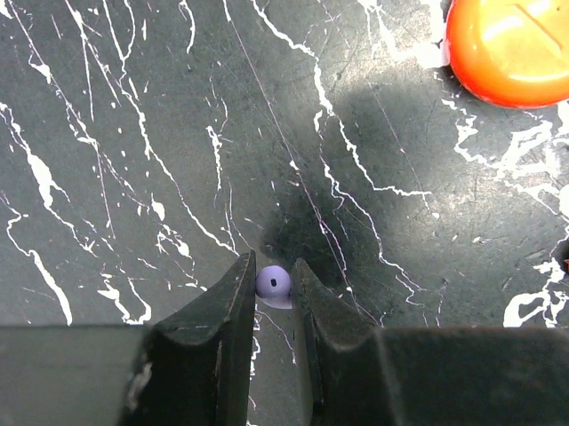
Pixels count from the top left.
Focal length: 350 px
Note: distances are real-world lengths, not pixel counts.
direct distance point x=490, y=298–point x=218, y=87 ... 5.5 in
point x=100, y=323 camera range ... 7.8 in
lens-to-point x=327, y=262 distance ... 6.0 in
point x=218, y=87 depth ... 5.6 in
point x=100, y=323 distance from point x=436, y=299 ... 7.0 in
